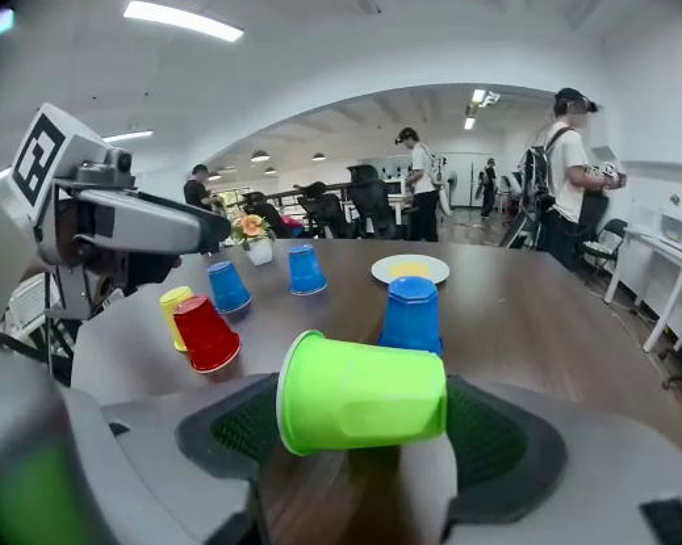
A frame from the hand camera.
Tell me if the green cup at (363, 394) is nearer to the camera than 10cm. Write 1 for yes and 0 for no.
1

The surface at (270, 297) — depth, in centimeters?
37.1cm.

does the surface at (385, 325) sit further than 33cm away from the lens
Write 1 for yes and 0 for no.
0

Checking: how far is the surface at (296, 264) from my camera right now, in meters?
0.352m.

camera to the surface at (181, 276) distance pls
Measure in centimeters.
60.0cm.

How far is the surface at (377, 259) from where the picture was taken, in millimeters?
474mm.

